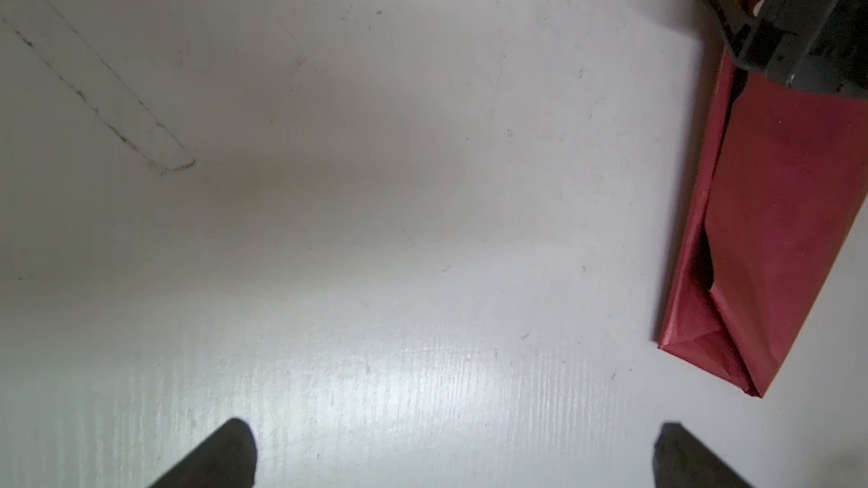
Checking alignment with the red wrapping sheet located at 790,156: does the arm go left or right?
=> Right.
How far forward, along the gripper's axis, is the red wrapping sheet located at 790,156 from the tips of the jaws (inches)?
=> 6.2 in.
